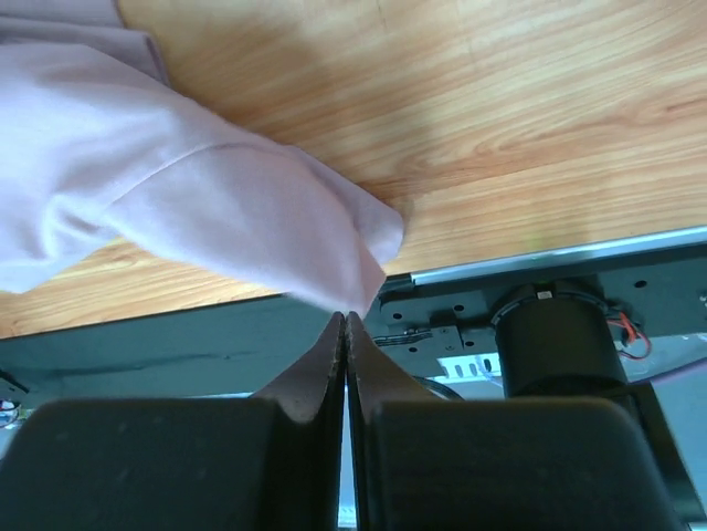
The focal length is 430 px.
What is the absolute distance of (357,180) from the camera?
0.225 metres

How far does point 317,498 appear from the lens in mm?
61

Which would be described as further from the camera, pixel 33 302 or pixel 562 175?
pixel 33 302

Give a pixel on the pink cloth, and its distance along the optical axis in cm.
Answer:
(166, 188), 18.4 cm

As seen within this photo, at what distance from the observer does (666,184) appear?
0.204 meters

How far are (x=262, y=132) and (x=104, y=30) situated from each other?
0.253 ft

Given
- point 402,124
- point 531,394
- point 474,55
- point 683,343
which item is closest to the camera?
point 474,55

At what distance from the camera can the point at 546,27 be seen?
6.43 inches

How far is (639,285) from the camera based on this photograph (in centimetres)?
24.6

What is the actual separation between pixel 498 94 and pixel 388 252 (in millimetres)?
100

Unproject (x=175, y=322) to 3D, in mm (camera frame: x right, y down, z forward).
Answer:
(-137, 46, 337)

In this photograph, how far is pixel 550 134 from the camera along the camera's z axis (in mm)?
194

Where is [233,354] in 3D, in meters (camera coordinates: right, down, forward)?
(-0.096, 0.076, 0.359)

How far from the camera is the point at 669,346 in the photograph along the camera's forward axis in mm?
281

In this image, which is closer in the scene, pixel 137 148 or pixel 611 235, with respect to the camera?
pixel 137 148

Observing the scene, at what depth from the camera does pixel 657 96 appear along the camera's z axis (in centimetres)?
17.6

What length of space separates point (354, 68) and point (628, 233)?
0.554 feet

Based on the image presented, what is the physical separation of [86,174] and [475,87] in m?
0.178
